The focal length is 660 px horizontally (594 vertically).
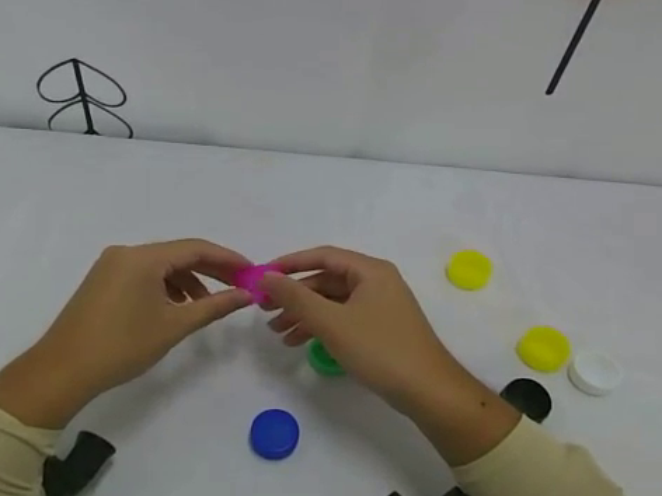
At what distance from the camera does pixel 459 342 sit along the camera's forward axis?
51.0 cm

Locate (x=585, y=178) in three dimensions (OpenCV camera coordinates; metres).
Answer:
(0.232, -0.073, 0.636)

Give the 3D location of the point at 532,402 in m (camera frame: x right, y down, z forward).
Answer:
(0.131, 0.112, 0.473)

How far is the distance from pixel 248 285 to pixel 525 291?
0.224 metres

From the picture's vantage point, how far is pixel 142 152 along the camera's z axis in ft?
2.070

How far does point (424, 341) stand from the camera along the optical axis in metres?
0.384

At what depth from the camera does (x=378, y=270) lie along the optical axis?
41.3 cm

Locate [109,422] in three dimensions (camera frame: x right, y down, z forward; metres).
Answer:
(-0.150, 0.130, 0.447)

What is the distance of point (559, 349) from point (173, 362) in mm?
277

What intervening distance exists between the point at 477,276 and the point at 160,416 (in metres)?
0.267

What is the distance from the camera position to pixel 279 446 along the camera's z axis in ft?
1.468

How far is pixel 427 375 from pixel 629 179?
370 millimetres

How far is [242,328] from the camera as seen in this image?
1.660ft

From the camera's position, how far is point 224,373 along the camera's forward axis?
48.3cm

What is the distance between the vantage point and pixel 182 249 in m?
0.393

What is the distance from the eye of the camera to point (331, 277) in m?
0.448

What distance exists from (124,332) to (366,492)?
0.194 meters
